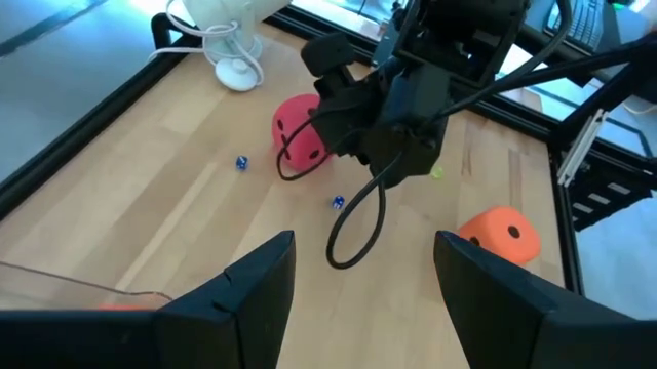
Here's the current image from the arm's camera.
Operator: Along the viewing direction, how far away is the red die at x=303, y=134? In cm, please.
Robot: Roughly 45.8 centimeters from the viewpoint.
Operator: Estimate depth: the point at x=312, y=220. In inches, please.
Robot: The camera is 18.6 inches from the point at x=312, y=220.
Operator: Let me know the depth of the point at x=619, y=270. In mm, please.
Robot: About 1639 millimeters.
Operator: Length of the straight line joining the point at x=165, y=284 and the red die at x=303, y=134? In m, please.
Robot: 0.251 meters or so.
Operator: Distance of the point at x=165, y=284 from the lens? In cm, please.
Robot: Looks like 37.7 centimeters.
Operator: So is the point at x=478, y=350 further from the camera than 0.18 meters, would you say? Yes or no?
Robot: No.
